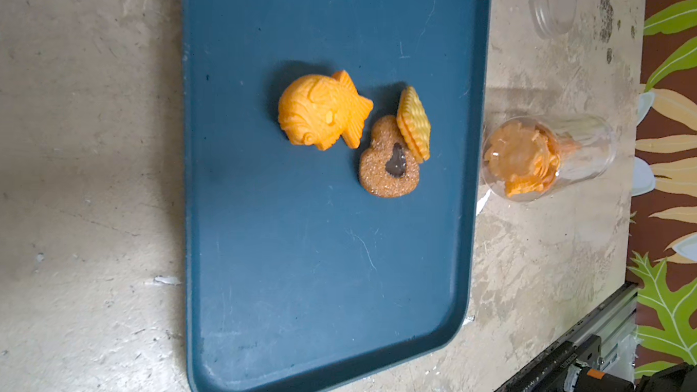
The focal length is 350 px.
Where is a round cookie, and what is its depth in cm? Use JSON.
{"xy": [389, 166], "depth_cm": 21.9}
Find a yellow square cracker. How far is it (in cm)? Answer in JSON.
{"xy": [413, 124], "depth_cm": 20.4}
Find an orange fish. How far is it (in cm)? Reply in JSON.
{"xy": [324, 111], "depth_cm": 17.8}
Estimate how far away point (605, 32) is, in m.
0.438
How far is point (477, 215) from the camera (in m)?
0.308
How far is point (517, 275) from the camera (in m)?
0.365
